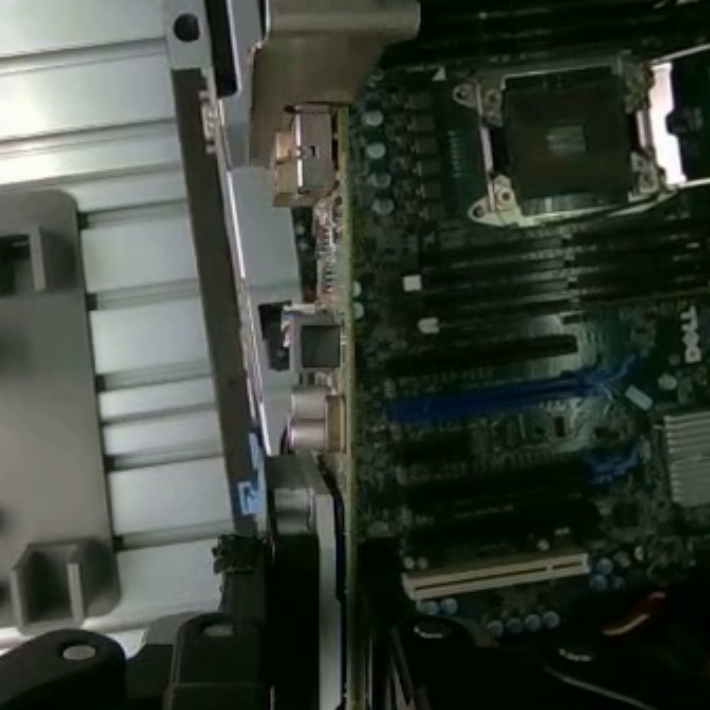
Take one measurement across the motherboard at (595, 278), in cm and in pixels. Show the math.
Actual size ≈ 25.8 cm
Endpoints: (568, 51), (633, 587)
Size in pixels = √((633 - 568)² + (587 - 51)²) = 540 px
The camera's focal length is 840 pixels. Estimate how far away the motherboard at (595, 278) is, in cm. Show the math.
Depth = focal length · actual size / size in pixels = 840 · 25.8 / 540 = 40.1 cm
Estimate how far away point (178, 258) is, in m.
0.406
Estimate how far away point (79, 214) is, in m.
0.405
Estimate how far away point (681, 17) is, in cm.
39.1
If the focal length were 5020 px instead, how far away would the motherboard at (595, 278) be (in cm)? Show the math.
Depth = focal length · actual size / size in pixels = 5020 · 25.8 / 540 = 239.8 cm
